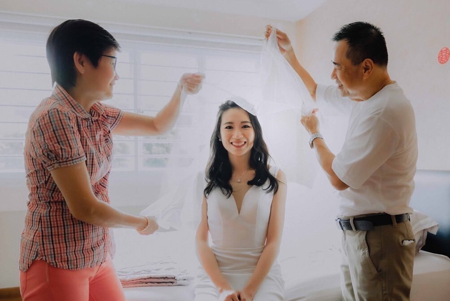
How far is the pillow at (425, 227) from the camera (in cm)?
192.4
